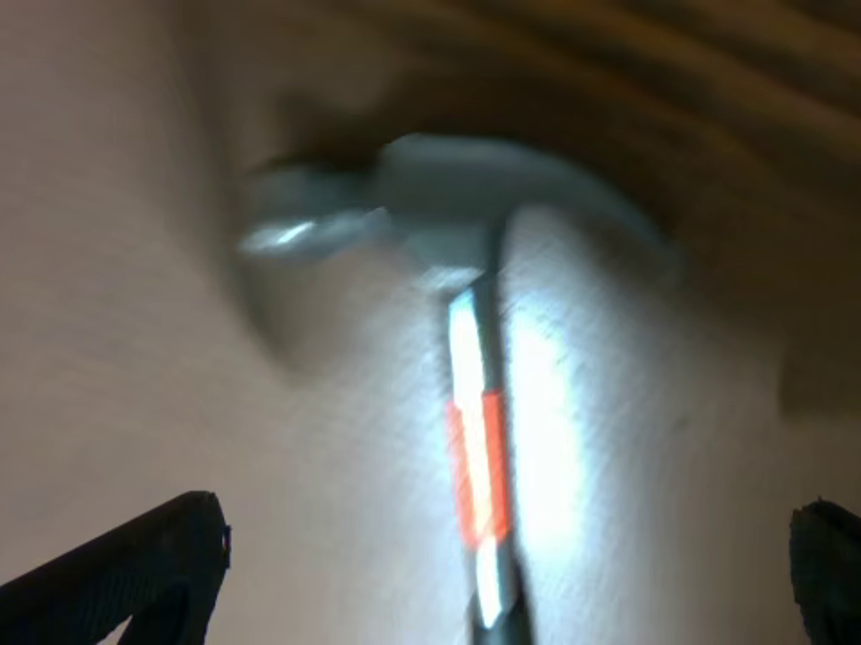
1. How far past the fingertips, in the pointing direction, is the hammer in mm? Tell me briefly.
About 27 mm.
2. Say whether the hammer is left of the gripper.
Yes.
